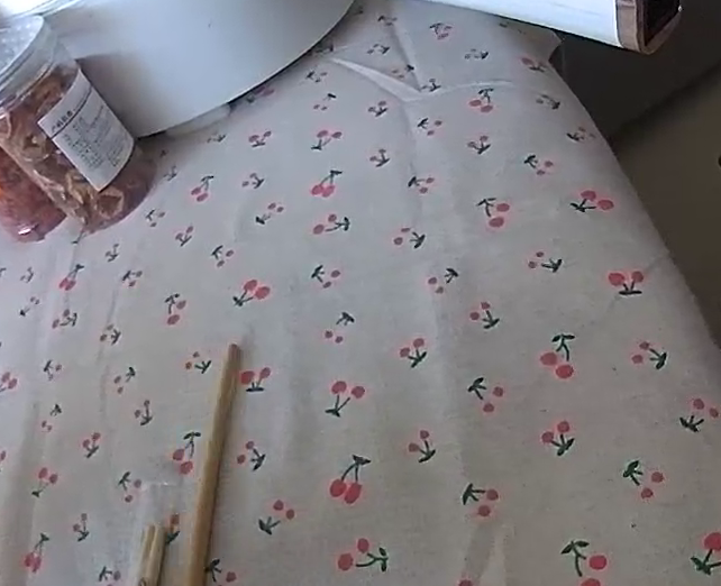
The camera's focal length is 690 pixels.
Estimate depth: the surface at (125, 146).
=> Around 36.0 centimeters.
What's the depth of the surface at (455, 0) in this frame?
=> Around 25.1 centimeters.
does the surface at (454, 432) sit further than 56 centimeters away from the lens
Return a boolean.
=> False
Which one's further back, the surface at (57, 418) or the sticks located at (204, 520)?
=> The surface at (57, 418).
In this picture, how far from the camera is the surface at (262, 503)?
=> Around 23.9 centimeters.
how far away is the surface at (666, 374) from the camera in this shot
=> Around 21.4 centimeters.
